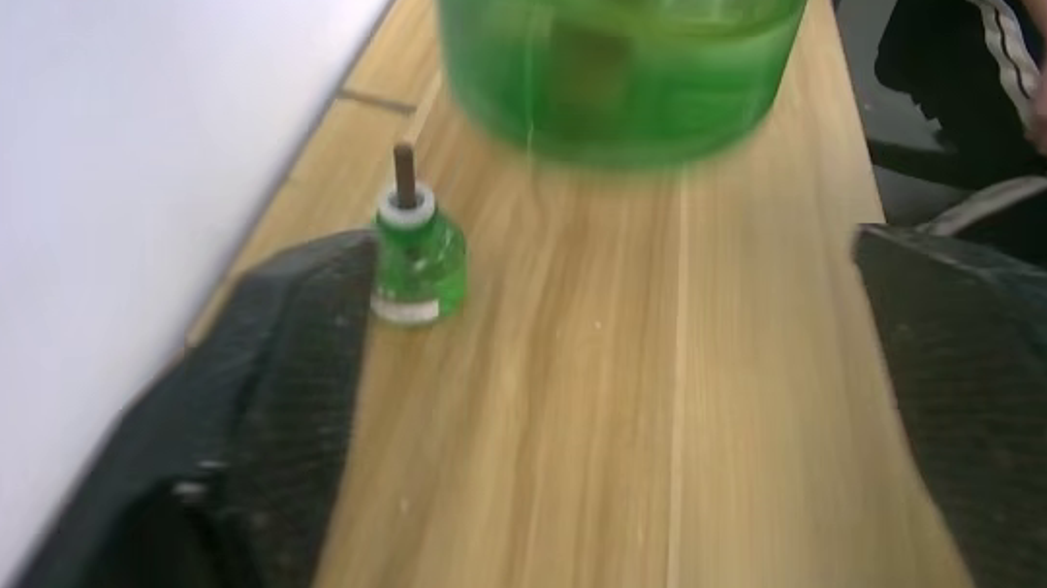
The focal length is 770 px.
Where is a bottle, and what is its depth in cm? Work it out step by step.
Position in the image: (437, 280)
Endpoints: (418, 325), (422, 183)
Size in pixels = √((422 − 418)² + (325 − 183)²) = 142 px
Real size ≈ 5.7 cm
Depth = focal length × real size / size in pixels = 770 × 5.7 / 142 = 30.9 cm
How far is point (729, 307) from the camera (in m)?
0.33
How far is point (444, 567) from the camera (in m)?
0.24
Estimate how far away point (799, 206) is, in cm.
38.1
